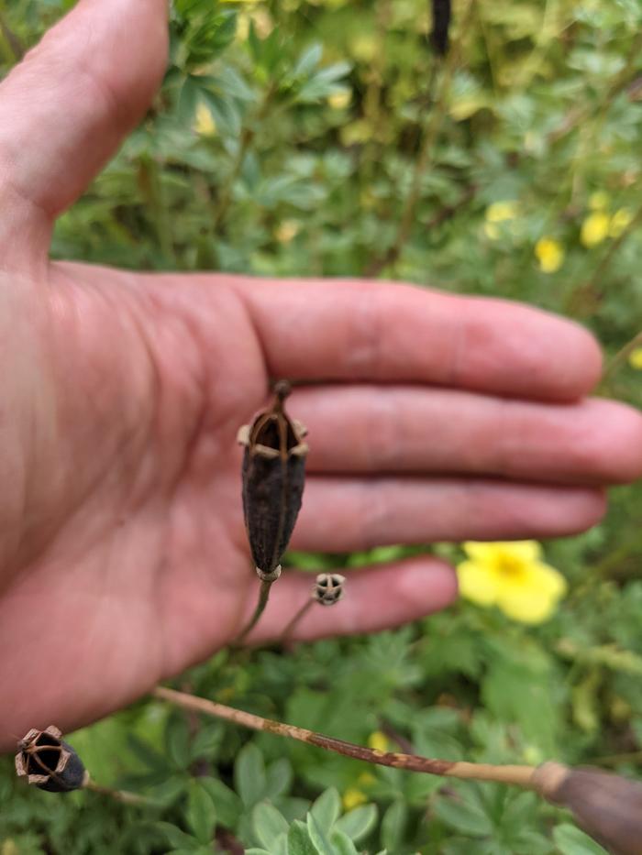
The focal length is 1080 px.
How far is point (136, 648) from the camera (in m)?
0.258
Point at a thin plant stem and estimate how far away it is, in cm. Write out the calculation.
Location: (357, 750)
Endpoints: (153, 692), (536, 788)
Span in pixels = sqrt((536 - 153)**2 + (788 - 692)**2) = 395 px
True span ~ 6.9 cm
Depth = focal length * true span / span in pixels = 1080 * 6.9 / 395 = 18.9 cm
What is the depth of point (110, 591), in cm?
26.0
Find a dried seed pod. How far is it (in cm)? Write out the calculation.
Location: (272, 481)
Endpoints: (267, 580), (282, 380)
Span in pixels = sqrt((282 - 267)**2 + (580 - 380)**2) = 201 px
True span ~ 3.5 cm
Depth = focal length * true span / span in pixels = 1080 * 3.5 / 201 = 18.8 cm
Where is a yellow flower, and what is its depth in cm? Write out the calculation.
Location: (511, 579)
Endpoints: (462, 561), (560, 598)
Span in pixels = sqrt((560 - 462)**2 + (598 - 561)**2) = 105 px
True span ~ 3.3 cm
Depth = focal length * true span / span in pixels = 1080 * 3.3 / 105 = 33.9 cm
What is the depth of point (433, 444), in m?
0.317
